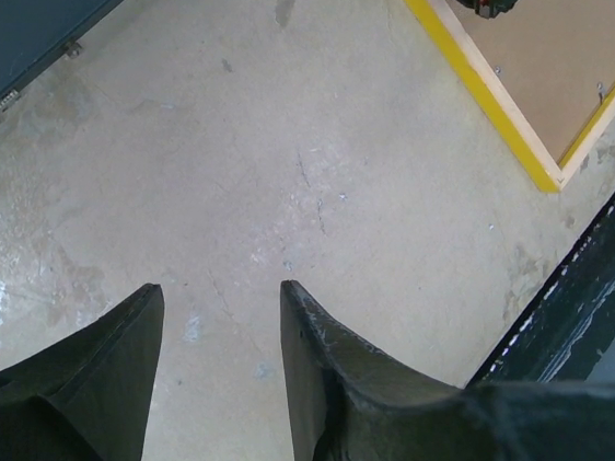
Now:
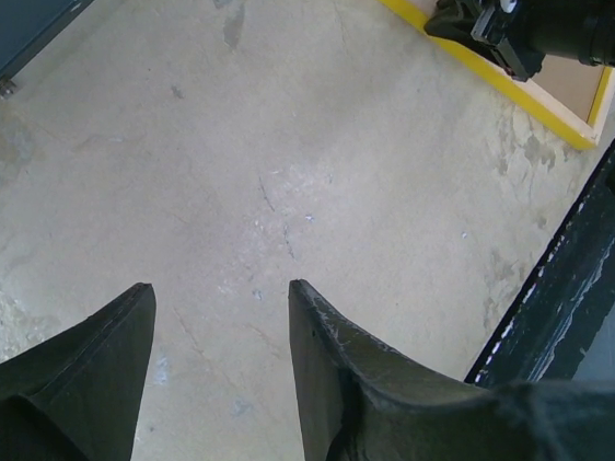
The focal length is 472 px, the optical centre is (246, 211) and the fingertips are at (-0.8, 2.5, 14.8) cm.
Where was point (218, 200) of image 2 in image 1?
[258, 172]
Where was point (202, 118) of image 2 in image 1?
[249, 93]
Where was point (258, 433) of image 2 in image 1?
[278, 397]
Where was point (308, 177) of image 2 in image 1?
[344, 158]
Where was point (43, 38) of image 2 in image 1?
[110, 4]
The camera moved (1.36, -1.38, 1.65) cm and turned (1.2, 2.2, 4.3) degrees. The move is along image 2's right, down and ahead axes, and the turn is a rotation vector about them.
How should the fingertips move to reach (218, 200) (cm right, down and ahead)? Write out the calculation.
Match in image 1: (258, 172)
Lens distortion: small
With the camera's turn undone = (258, 172) rotated by (-1.2, -2.2, -4.3) degrees = (237, 182)
Disparity in x = 237 - 218 = 19 px
Pixels from centre = 237 - 246 = -9 px
Depth = (focal length * move right - pixels from centre * move ahead) / disparity = (472 * 1.36 - (-9) * 1.65) / 19 = (641.92 - (-14.85)) / 19 = 656.77 / 19 = 34.6 cm
Right of the camera = (x - centre x) * depth / focal length = (218 - 246) * 34.6 / 472 = -2.1 cm
Down from the camera = (y - centre y) * depth / focal length = (200 - 211) * 34.6 / 472 = -0.8 cm
From the fingertips = (right, down, depth) - fingertips = (-2.1, -0.8, 34.6) - (-0.8, 2.5, 14.8) = (-1.3, -3.3, 19.8) cm
Is that point where the fingertips would close? no
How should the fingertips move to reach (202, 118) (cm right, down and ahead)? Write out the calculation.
Match in image 1: (249, 93)
Lens distortion: small
With the camera's turn undone = (249, 93) rotated by (-1.2, -2.2, -4.3) degrees = (222, 104)
Disparity in x = 222 - 202 = 20 px
Pixels from centre = 222 - 246 = -24 px
Depth = (focal length * move right - pixels from centre * move ahead) / disparity = (472 * 1.36 - (-24) * 1.65) / 20 = (641.92 - (-39.6)) / 20 = 681.52 / 20 = 34.1 cm
Right of the camera = (x - centre x) * depth / focal length = (202 - 246) * 34.1 / 472 = -3.2 cm
Down from the camera = (y - centre y) * depth / focal length = (118 - 211) * 34.1 / 472 = -6.7 cm
From the fingertips = (right, down, depth) - fingertips = (-3.2, -6.7, 34.1) - (-0.8, 2.5, 14.8) = (-2.4, -9.2, 19.3) cm
Is that point where the fingertips would close? no
